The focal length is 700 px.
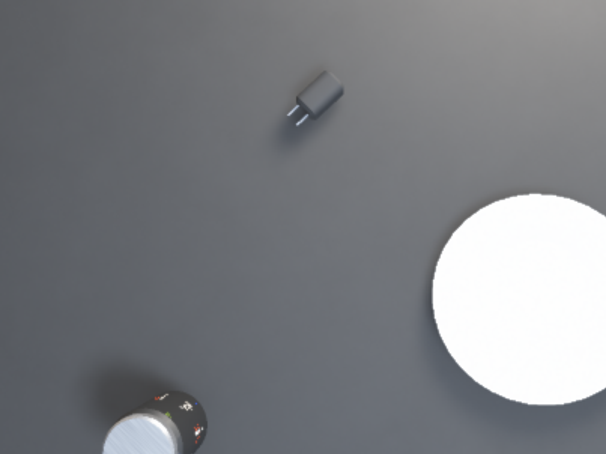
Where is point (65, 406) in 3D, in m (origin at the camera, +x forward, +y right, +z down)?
(0.657, -0.228, 0.172)

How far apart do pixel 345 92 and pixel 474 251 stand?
193 millimetres

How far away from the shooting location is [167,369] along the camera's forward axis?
2.151 ft

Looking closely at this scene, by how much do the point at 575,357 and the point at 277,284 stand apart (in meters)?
0.27

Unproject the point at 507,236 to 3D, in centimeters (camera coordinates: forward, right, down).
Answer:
(64.5, 18.4, 0.9)

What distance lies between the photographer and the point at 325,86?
645mm

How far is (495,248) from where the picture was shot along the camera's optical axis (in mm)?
646

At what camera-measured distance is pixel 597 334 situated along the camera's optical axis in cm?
63.3

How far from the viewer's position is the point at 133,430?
525 mm

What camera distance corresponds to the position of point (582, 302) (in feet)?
2.10

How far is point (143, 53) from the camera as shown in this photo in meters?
0.69

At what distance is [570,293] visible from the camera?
0.64 meters

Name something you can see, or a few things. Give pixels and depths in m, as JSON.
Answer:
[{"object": "plate", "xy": [542, 299], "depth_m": 0.641}, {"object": "jar", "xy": [154, 441], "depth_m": 0.523}, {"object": "plug", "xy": [319, 96], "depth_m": 0.645}]
